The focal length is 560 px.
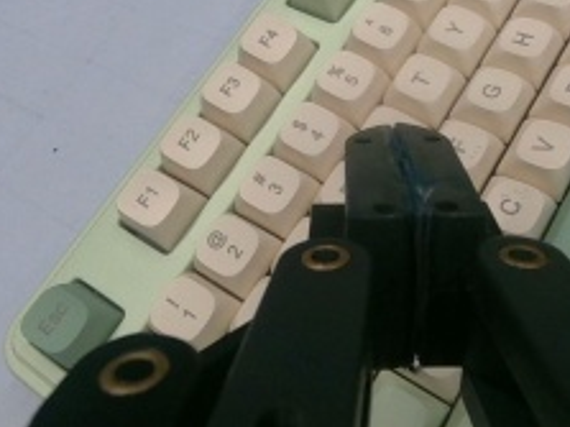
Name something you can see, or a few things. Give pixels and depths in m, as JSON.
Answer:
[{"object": "keyboard", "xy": [535, 57], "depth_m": 0.141}]

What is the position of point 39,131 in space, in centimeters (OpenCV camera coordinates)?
(-9.6, -3.3, 23.5)

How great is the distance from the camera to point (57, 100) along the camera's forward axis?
24.0 cm

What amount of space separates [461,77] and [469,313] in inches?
3.41

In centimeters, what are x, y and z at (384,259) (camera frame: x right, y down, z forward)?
(1.6, 0.7, 8.5)

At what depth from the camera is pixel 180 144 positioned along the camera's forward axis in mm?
157

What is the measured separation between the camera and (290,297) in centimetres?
7.1

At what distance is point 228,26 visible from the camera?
226 mm

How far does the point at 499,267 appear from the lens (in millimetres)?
73

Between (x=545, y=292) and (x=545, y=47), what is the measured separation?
9.9cm

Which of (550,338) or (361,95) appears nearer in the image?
(550,338)

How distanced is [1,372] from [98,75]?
0.386ft

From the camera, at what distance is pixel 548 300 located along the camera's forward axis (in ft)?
0.216

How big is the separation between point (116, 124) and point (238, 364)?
0.180 m

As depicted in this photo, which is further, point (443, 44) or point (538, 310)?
point (443, 44)

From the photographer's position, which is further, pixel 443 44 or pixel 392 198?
pixel 443 44

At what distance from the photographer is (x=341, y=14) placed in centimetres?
16.9

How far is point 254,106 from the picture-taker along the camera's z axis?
0.159 m
